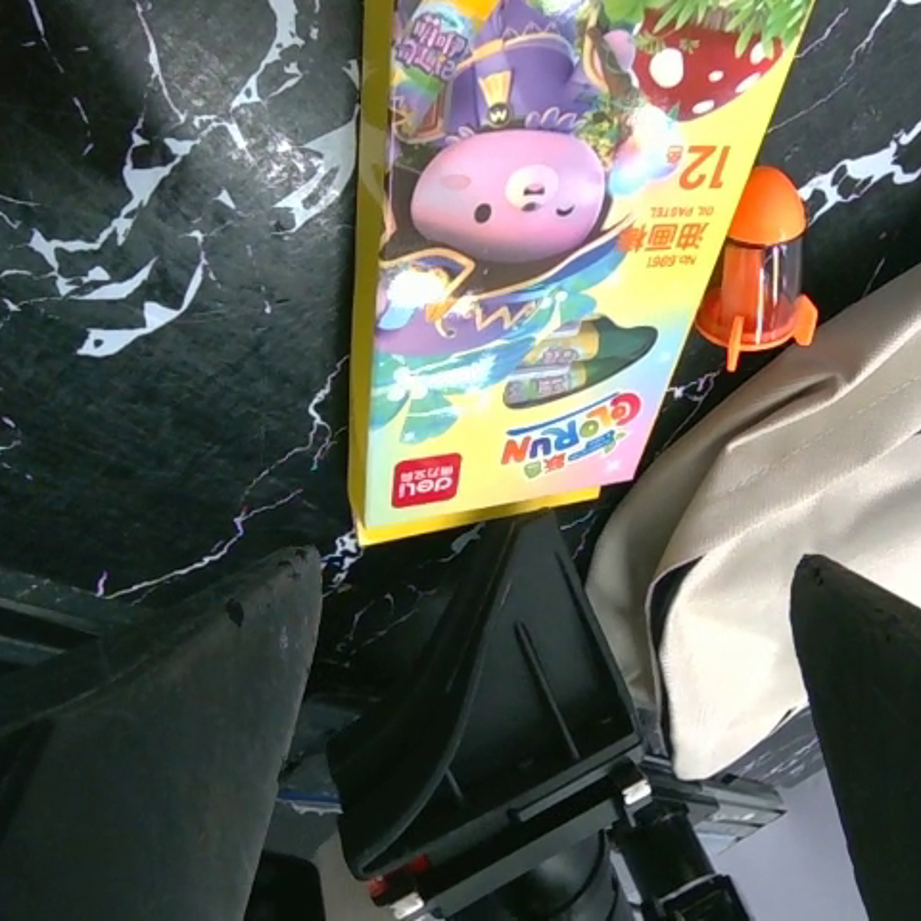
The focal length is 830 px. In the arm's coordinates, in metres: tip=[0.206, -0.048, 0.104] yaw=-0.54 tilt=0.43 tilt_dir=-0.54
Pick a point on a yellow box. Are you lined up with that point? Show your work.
Yellow box: at (507, 248)
Where the gripper would land: (425, 328)
Error right in the picture ≈ 0.021 m
Error up in the picture ≈ 0.016 m
Picture right, in the arm's axes = (cos(yaw), sin(yaw)) = (cos(-0.54), sin(-0.54)) = (0.858, -0.514)
Picture up, in the arm's axes = (-sin(yaw), cos(yaw)) = (0.514, 0.858)
Move = error right * picture right + error up * picture up = 0.021 * (0.858, -0.514) + 0.016 * (0.514, 0.858) = (0.026, 0.003) m
Target = tip + move = (0.206, -0.048) + (0.026, 0.003) = (0.232, -0.045) m
Distance to move = sqrt(0.026^2 + 0.003^2) = 0.026 m
Lined up (within 0.02 m)? 0.026 >= 0.02, so no
